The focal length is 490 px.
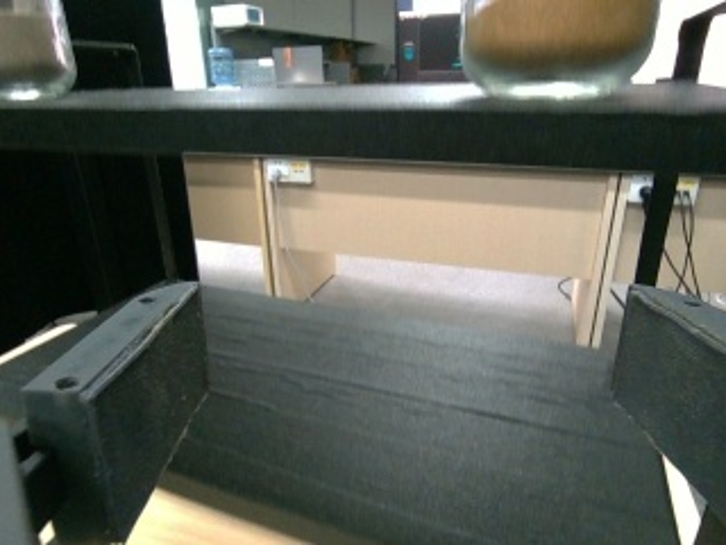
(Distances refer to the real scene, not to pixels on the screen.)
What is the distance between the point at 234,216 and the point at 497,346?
5.009 feet

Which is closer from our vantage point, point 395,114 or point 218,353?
point 395,114

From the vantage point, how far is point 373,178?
1.540 meters

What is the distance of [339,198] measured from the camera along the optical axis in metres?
1.600

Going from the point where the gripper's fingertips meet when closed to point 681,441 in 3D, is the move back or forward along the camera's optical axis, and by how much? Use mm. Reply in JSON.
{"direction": "back", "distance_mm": 31}

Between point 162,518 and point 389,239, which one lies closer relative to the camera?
point 162,518

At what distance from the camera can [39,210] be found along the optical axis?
1.276 metres

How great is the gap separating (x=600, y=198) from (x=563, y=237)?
0.463ft

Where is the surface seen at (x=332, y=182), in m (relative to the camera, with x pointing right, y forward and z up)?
(-0.098, 1.591, 0.288)

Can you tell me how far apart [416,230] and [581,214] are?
0.479m

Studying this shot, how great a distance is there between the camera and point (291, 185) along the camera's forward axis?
5.374 feet

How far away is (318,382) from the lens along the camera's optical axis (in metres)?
0.265

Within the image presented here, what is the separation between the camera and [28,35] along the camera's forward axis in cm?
20.8

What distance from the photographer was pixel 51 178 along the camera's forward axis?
4.291 ft

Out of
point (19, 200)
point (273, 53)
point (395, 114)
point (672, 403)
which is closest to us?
point (672, 403)

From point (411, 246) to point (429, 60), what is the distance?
2.361ft

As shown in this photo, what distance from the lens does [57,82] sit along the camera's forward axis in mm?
229

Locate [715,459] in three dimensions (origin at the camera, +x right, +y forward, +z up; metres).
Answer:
(0.054, 0.074, -0.029)

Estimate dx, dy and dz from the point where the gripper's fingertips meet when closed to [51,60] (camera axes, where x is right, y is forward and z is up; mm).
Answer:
(-149, 107, 102)

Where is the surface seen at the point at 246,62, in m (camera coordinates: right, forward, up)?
(-1.050, 4.430, 1.890)

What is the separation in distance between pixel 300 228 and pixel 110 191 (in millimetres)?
588

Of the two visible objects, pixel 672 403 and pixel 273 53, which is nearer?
pixel 672 403

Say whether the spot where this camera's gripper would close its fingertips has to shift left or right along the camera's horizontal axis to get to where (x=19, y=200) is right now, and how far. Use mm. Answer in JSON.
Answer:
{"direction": "left", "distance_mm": 864}

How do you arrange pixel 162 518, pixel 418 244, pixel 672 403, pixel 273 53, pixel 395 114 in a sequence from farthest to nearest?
pixel 273 53, pixel 418 244, pixel 162 518, pixel 395 114, pixel 672 403

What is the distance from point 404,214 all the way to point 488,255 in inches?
11.27

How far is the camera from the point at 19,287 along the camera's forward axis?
1232 millimetres

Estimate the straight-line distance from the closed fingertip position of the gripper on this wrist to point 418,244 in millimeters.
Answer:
1461
